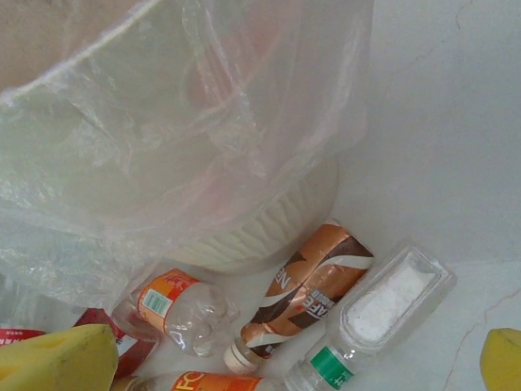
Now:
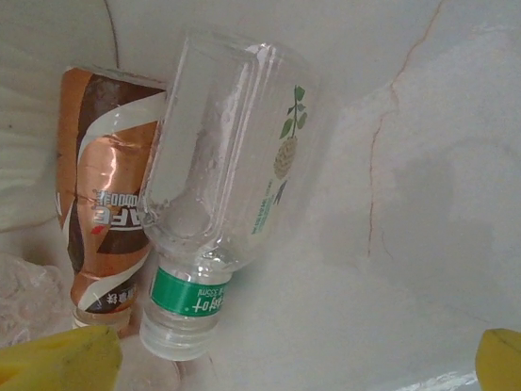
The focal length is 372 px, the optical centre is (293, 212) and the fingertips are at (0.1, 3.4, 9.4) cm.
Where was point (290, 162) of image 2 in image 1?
[420, 324]
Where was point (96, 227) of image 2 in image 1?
[299, 306]
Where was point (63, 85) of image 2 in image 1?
[327, 229]
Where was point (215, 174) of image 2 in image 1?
[395, 315]
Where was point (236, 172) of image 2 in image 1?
[407, 319]
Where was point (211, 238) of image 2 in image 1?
[378, 346]
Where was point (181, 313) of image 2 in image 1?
[326, 380]
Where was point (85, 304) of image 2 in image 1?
[252, 344]
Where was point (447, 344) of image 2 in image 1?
out of view
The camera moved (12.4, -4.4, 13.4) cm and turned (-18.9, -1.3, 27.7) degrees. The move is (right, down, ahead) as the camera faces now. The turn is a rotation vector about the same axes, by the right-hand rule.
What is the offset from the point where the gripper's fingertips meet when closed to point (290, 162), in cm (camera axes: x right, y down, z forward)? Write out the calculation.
Match in image 1: (420, 324)
Lens distortion: small
Corrected for the turn = (420, 324) rotated by (18.9, 1.3, -27.7) degrees = (435, 131)
Parallax in x = 435 - 290 = 145 px
Pixels from centre = 435 - 293 = 142 px
Depth = (focal length * move right - pixels from centre * move ahead) / parallax = (372 * 12.4 - 142 * 13.4) / 145 = (4612.8 - 1902.8) / 145 = 2710 / 145 = 18.7 cm
Right of the camera = (x - centre x) * depth / focal length = (290 - 293) * 18.7 / 372 = -0.2 cm
Down from the camera = (y - centre y) * depth / focal length = (162 - 212) * 18.7 / 372 = -2.5 cm
Offset = (right, down, depth) - fingertips = (-0.2, -2.5, 18.7) - (0.1, 3.4, 9.4) = (-0.3, -5.9, 9.3) cm
If I closed now, would that point be between the fingertips? no
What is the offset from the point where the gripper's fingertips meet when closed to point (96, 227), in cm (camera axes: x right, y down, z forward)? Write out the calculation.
Match in image 1: (299, 306)
Lens distortion: small
Corrected for the turn = (299, 306) rotated by (18.9, 1.3, -27.7) degrees = (320, 171)
Parallax in x = 320 - 96 = 224 px
Pixels from centre = 320 - 293 = 27 px
Depth = (focal length * move right - pixels from centre * move ahead) / parallax = (372 * 12.4 - 27 * 13.4) / 224 = (4612.8 - 361.8) / 224 = 4251 / 224 = 19.0 cm
Right of the camera = (x - centre x) * depth / focal length = (96 - 293) * 19.0 / 372 = -10.1 cm
Down from the camera = (y - centre y) * depth / focal length = (227 - 212) * 19.0 / 372 = 0.8 cm
Offset = (right, down, depth) - fingertips = (-10.1, 0.8, 19.0) - (0.1, 3.4, 9.4) = (-10.2, -2.6, 9.6) cm
If I closed now, would that point be between the fingertips? no
